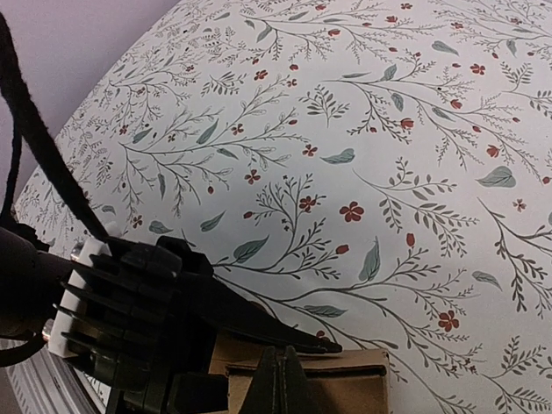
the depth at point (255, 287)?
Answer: 21.8 cm.
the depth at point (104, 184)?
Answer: 33.7 cm.
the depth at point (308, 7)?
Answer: 35.6 cm.
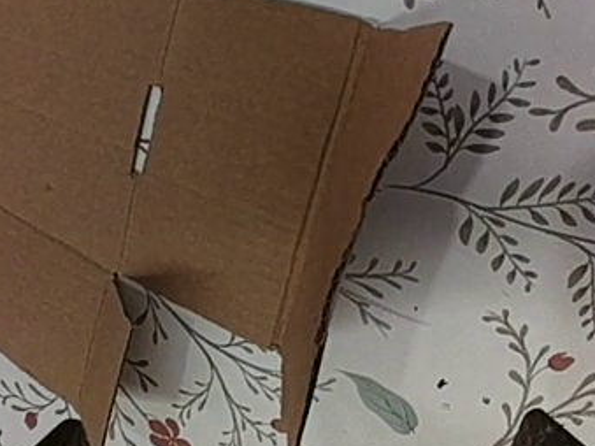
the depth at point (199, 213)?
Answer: 18.2 cm.
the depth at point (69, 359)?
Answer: 20.9 cm.
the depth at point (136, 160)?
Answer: 19.0 cm.
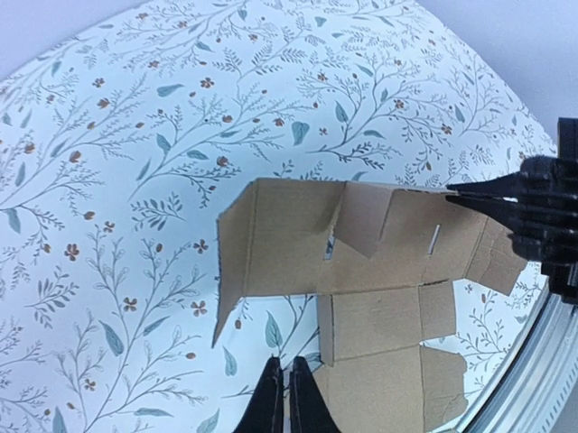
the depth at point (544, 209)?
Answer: 12.6 cm.
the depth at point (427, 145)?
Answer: 35.1 cm.
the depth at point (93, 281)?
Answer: 23.7 cm.
